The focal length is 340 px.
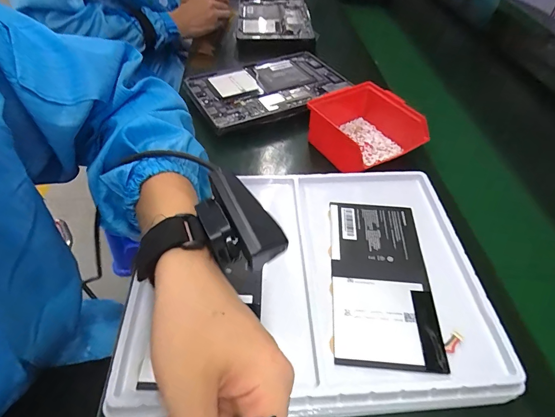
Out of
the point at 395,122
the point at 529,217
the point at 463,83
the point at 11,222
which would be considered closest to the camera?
the point at 11,222

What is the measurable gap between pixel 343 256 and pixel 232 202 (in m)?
0.161

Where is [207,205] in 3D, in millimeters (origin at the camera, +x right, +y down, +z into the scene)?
(-47, -2, 227)

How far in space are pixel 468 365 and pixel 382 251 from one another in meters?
0.118

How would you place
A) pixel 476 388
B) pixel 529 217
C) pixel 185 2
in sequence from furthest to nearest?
pixel 185 2 → pixel 529 217 → pixel 476 388

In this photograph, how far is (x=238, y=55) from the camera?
29.10 inches

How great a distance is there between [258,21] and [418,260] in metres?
0.707

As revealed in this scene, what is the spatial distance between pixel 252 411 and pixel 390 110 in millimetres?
450

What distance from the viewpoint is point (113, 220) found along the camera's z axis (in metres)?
0.289

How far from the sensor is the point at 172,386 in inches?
6.52

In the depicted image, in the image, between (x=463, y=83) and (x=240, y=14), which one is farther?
(x=463, y=83)

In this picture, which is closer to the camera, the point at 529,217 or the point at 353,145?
the point at 353,145

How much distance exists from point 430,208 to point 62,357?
0.423 meters

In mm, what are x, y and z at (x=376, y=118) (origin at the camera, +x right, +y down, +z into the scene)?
(154, -140, 526)

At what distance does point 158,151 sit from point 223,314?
14.6cm

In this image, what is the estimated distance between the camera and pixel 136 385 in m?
0.259

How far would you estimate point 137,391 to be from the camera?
0.843 ft

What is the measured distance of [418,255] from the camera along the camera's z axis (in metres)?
0.342

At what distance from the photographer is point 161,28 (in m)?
0.670

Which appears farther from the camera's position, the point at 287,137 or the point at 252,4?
the point at 252,4

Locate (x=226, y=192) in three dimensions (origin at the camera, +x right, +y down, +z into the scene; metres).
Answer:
(-0.034, -0.011, 0.228)

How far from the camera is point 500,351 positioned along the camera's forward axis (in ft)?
0.912

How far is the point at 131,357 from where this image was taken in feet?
0.895
